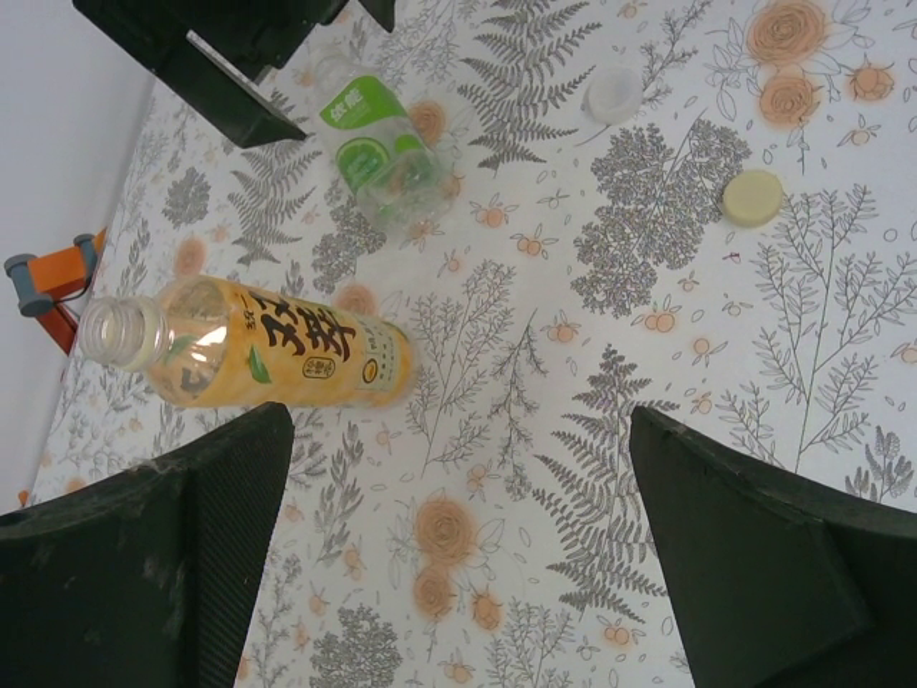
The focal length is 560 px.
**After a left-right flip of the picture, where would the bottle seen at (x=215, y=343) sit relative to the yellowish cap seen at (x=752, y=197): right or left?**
Right.

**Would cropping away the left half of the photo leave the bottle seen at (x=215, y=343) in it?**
No.

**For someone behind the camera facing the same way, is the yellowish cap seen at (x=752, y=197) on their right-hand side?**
Yes.

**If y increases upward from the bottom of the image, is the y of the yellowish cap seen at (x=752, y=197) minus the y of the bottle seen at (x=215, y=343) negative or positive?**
Positive.

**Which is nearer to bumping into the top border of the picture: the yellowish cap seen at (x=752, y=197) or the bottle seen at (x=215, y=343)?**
The yellowish cap.

